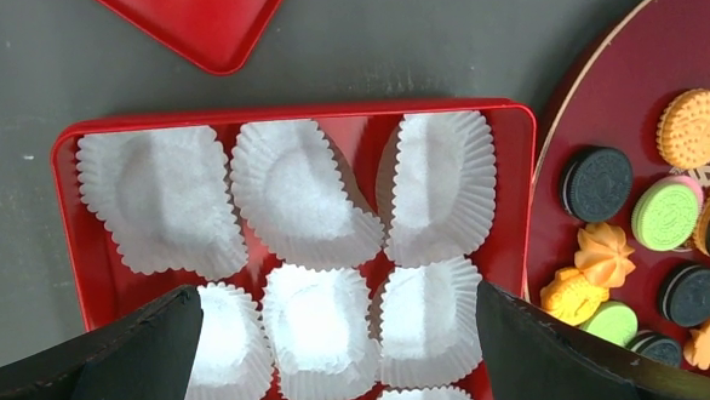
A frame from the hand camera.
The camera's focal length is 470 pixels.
**To tow the black cookie at (597, 176) toward the nearer side edge of the picture, do you pull it right?
Options: yes | no**
yes

**If the round orange cookie at (686, 125) were slid left in the camera's view with the gripper held still, would the two get closer?
Options: yes | no**
yes

